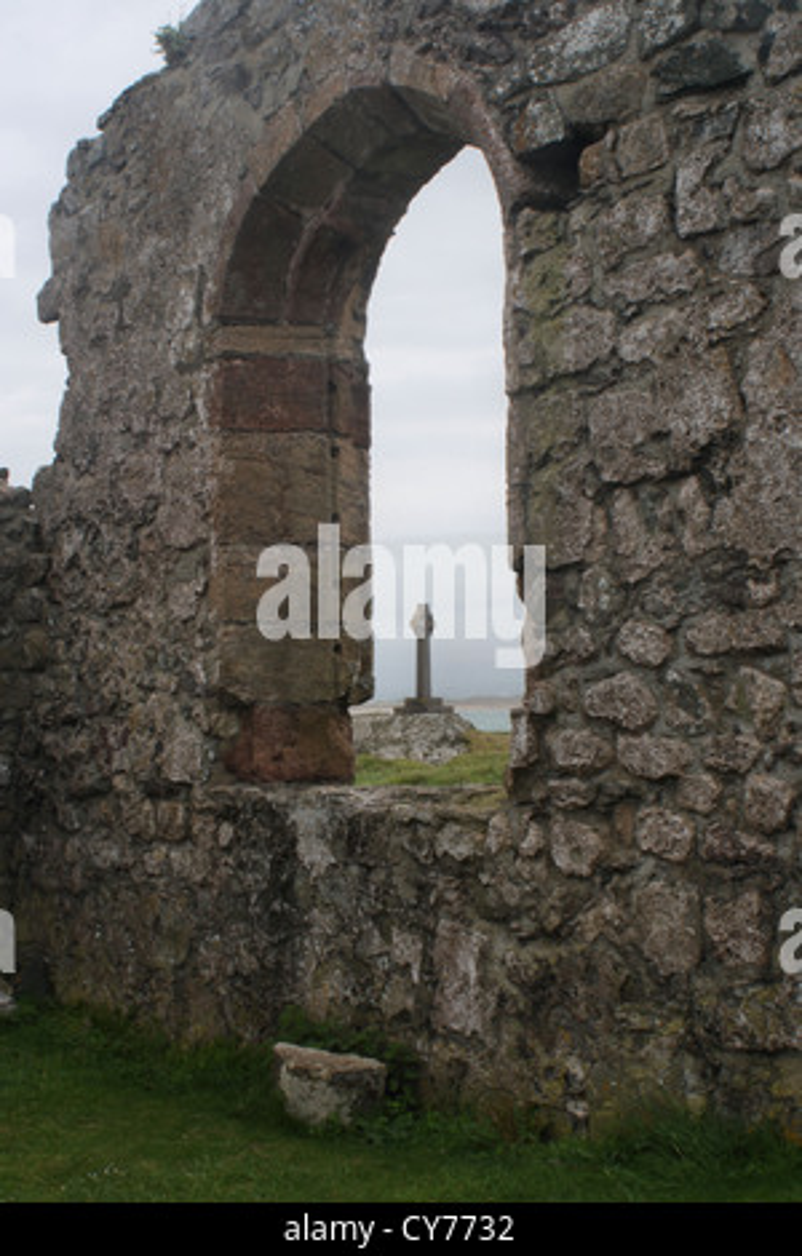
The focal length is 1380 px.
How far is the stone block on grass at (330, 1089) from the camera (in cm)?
405.9
